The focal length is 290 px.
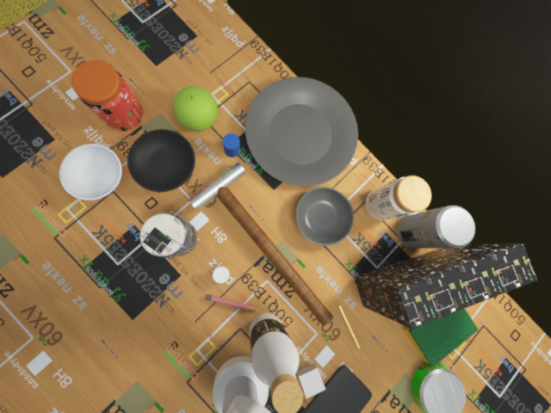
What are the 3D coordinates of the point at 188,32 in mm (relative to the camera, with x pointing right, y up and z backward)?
(-173, 346, -568)

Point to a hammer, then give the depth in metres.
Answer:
[259, 237], 0.499 metres

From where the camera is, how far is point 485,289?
1.306 ft

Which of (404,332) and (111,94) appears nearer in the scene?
(111,94)

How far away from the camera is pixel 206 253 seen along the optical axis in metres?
0.509

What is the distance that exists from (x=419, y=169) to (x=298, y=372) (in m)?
0.608

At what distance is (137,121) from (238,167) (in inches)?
7.88

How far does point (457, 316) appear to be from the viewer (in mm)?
519

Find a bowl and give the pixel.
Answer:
(325, 216)

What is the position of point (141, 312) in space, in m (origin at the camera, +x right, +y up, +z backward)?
(-0.225, -0.179, -0.481)

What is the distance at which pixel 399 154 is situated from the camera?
2.655 feet

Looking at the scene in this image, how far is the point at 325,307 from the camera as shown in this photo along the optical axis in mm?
500

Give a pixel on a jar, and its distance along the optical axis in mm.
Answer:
[399,199], 445 mm

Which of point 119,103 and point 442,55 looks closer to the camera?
point 119,103

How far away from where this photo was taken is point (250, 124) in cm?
53.5

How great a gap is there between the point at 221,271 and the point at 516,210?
0.661 meters

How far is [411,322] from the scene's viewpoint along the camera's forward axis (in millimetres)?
379

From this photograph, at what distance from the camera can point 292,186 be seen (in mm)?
546

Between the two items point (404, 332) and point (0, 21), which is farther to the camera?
point (0, 21)

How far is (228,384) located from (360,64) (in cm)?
71.8
